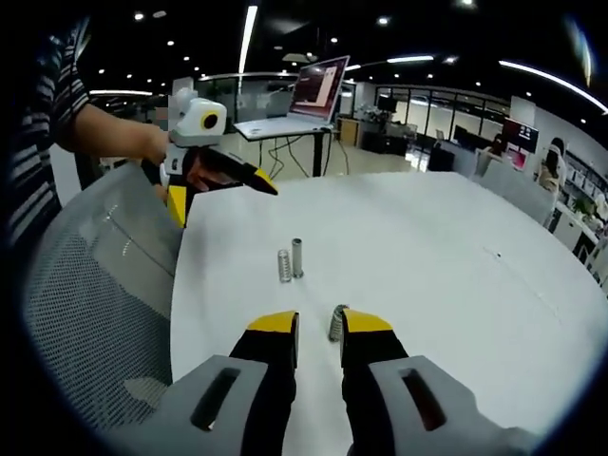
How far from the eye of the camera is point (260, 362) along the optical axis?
2.38 inches

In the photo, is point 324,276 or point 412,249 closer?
point 324,276

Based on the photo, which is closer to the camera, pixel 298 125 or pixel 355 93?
pixel 298 125

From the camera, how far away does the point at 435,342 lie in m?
0.174

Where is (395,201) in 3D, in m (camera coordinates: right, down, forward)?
(0.221, -0.063, 0.494)

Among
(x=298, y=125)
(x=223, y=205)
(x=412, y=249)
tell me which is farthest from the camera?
(x=298, y=125)

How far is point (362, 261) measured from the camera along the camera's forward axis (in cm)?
29.9

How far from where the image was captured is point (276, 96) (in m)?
4.304

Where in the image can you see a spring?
[336, 322]

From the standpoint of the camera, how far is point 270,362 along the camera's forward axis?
62 millimetres

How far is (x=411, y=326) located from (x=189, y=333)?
0.852 feet

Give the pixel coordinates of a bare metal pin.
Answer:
(296, 257)

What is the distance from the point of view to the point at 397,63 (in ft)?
11.355

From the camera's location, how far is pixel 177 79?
10.371 ft

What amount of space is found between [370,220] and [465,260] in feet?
0.709

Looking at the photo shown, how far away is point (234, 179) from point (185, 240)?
5.95 inches

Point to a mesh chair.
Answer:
[85,314]

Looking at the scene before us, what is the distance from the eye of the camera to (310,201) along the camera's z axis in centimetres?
46.4

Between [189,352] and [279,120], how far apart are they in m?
0.796

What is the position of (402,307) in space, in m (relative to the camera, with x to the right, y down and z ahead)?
(0.116, 0.104, 0.224)
